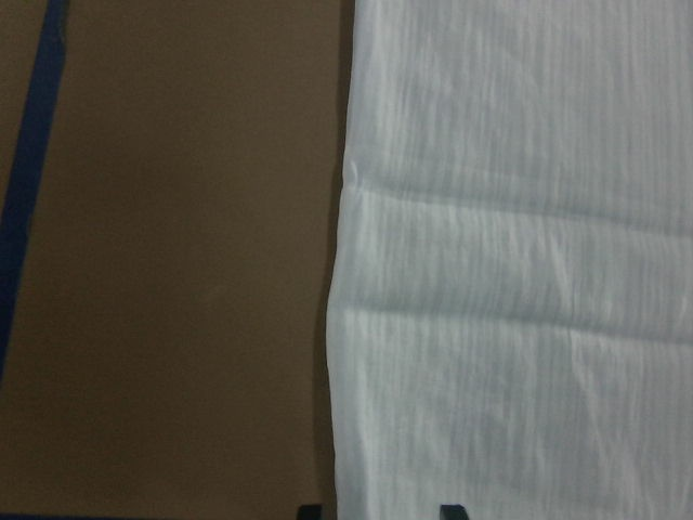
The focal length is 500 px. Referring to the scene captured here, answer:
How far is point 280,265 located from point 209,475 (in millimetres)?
71

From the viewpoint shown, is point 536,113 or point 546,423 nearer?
point 546,423

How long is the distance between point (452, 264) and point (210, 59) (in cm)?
11.5

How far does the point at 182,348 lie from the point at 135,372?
16mm

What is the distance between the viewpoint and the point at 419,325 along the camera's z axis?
0.175m

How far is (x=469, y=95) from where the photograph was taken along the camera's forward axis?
0.194m

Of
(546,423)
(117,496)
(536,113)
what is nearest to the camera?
(117,496)

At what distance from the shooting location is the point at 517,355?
0.583 ft

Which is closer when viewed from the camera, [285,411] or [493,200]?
[285,411]

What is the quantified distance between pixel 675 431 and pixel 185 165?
19.9 centimetres

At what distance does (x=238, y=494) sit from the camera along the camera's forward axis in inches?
6.26

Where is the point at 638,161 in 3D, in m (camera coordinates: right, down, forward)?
(0.115, -0.040, 0.198)

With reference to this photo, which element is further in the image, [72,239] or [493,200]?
[493,200]

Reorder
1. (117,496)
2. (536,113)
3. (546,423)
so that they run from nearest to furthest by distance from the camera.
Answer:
(117,496) → (546,423) → (536,113)

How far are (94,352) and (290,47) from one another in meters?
0.127

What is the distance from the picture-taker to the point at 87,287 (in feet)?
0.538

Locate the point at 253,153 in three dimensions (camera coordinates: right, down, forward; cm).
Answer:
(-3.3, -3.9, 17.9)

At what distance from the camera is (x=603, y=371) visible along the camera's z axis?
18.1 centimetres

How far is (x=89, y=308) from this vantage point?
0.163m

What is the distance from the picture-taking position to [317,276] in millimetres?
174

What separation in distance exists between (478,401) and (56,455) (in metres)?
0.136

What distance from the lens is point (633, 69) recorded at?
8.10 inches

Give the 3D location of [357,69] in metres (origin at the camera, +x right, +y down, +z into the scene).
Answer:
(0.004, -0.073, 0.189)
